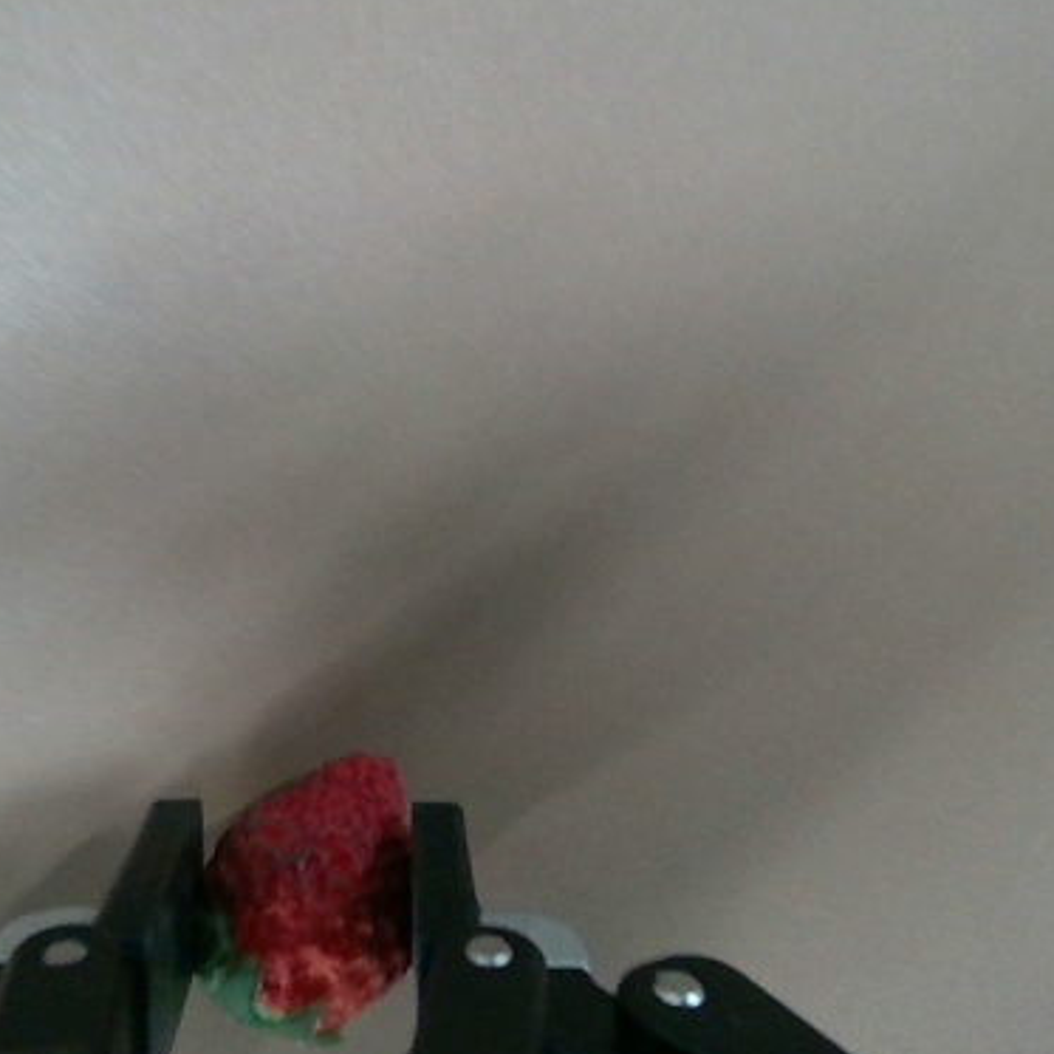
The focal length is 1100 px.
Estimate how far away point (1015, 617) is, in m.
0.199
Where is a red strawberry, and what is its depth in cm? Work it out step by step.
Position in the image: (309, 877)
Opposite edges: (305, 778), (305, 1038)
Apparent size = 1038 − 778 = 260 px
Actual size ≈ 3.4 cm
Depth = focal length × actual size / apparent size = 1100 × 3.4 / 260 = 14.4 cm
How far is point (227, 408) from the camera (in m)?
0.167
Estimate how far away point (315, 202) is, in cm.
16.8
